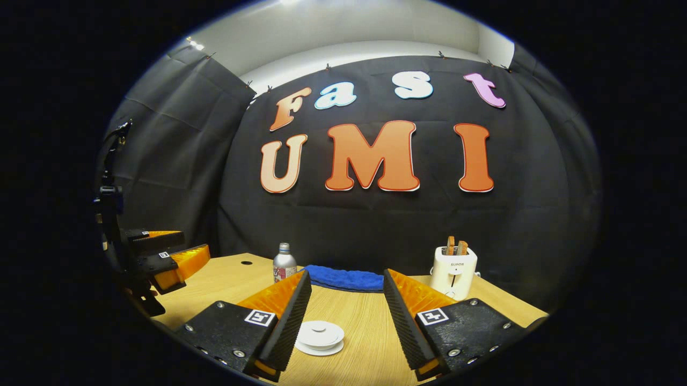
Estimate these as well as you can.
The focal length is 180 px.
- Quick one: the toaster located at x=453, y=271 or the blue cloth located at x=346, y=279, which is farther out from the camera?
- the blue cloth
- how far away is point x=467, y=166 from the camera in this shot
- 48.7 centimeters
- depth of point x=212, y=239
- 80.7 centimeters
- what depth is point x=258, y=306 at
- 7.6 centimeters
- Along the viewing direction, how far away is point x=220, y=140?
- 84.2 centimeters
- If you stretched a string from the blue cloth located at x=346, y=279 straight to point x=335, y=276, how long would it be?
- 4.4 centimeters
